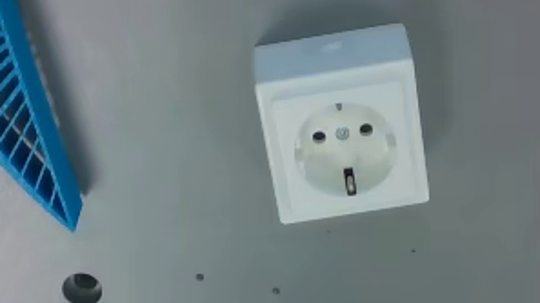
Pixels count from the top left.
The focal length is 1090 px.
object width the white socket - 2.4 in.
